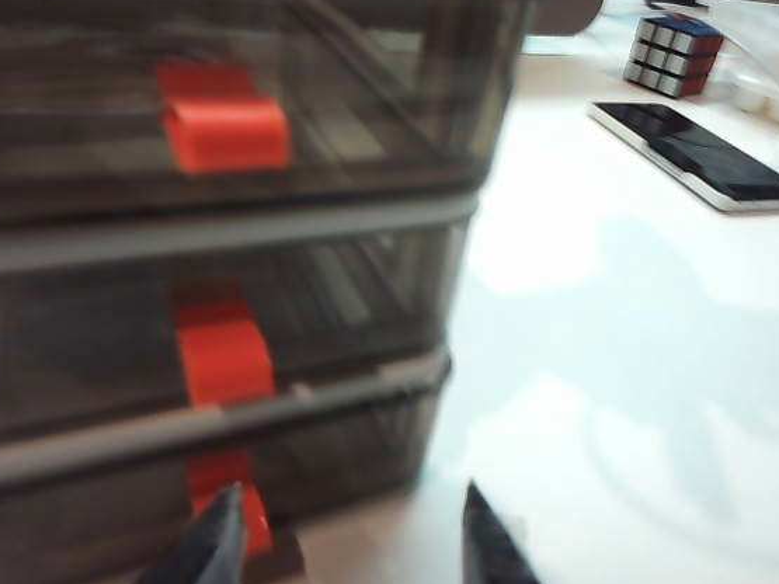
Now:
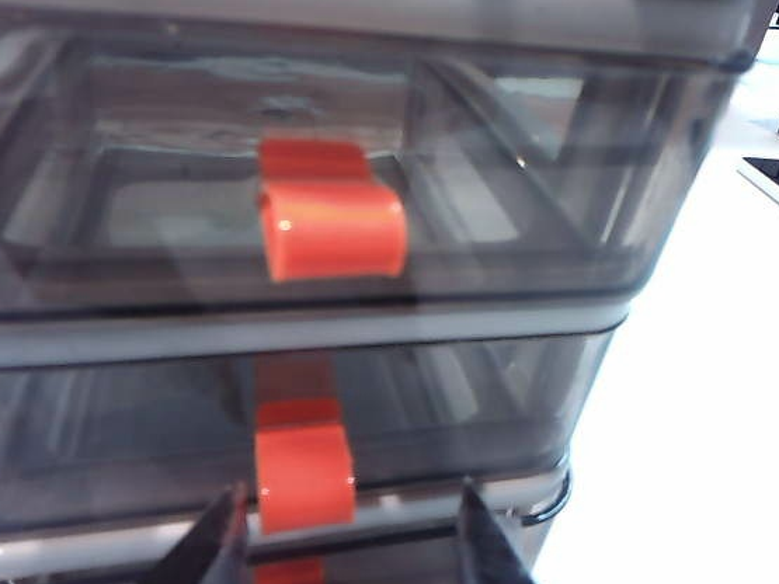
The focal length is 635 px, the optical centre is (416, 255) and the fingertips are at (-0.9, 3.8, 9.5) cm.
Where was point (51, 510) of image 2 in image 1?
out of view
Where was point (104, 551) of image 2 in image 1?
[40, 455]
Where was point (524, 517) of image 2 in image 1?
[415, 392]
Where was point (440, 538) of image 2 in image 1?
[345, 416]
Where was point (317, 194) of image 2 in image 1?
[214, 101]
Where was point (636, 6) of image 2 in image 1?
out of view
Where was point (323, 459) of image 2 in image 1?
[240, 344]
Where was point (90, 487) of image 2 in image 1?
[24, 400]
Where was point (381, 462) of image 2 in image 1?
[288, 356]
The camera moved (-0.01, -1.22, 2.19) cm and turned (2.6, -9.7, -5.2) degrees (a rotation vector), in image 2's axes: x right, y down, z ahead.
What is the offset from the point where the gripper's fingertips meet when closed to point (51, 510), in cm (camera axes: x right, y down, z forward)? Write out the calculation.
Same point in image 1: out of view, so can't triangulate
Depth ≈ 10.8 cm
Right of the camera = (x − centre x) × depth / focal length = (51 − 416) × 10.8 / 635 = -6.2 cm
Down from the camera = (y − centre y) × depth / focal length = (510 − 255) × 10.8 / 635 = 4.3 cm
Offset = (right, down, depth) − fingertips = (-6.2, 4.3, 10.8) − (-0.9, 3.8, 9.5) = (-5.3, 0.5, 1.3) cm
Between the fingers? no
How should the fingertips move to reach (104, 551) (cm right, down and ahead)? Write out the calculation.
Same point in image 1: (40, 455)
Lens distortion: small
With the camera's turn undone = (40, 455) rotated by (-2.6, 9.7, 5.2) degrees = (153, 441)
Disparity in y = 441 − 551 = -110 px
Pixels from centre = 441 − 255 = 186 px
Depth = (focal length × move down − pixels from centre × move ahead) / disparity = (635 × (-1.22) − 186 × 2.19) / (-110) = (-774.7 − 407.34) / (-110) = -1182.04 / (-110) = 10.7 cm
Right of the camera = (x − centre x) × depth / focal length = (104 − 416) × 10.7 / 635 = -5.3 cm
Down from the camera = (y − centre y) × depth / focal length = (551 − 255) × 10.7 / 635 = 5.0 cm
Offset = (right, down, depth) − fingertips = (-5.3, 5.0, 10.7) − (-0.9, 3.8, 9.5) = (-4.4, 1.2, 1.2) cm
Between the fingers? maybe
